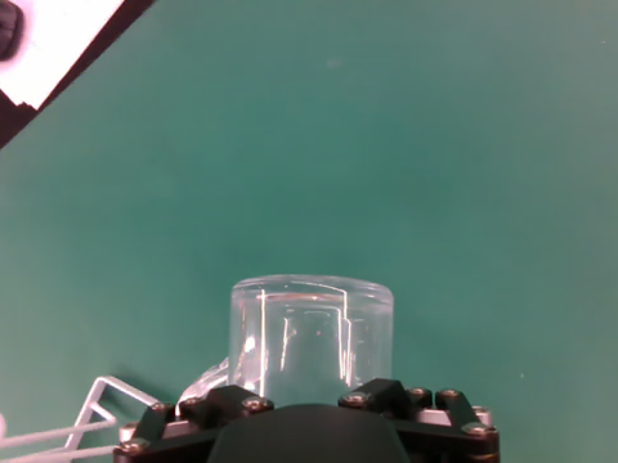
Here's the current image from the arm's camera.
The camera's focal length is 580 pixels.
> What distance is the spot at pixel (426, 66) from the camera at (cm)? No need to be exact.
44
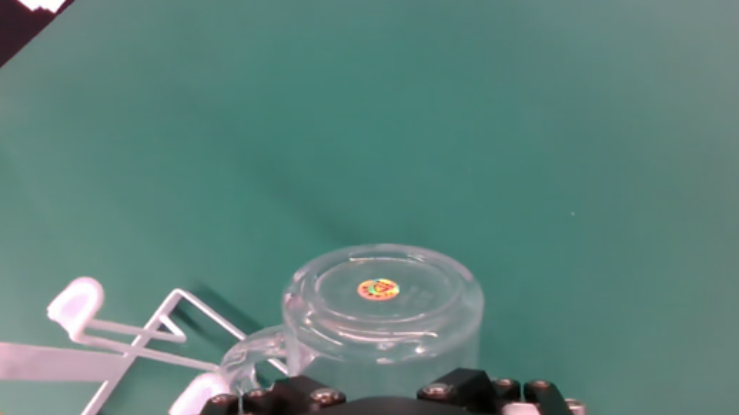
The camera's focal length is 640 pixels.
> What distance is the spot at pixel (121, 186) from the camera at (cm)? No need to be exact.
49
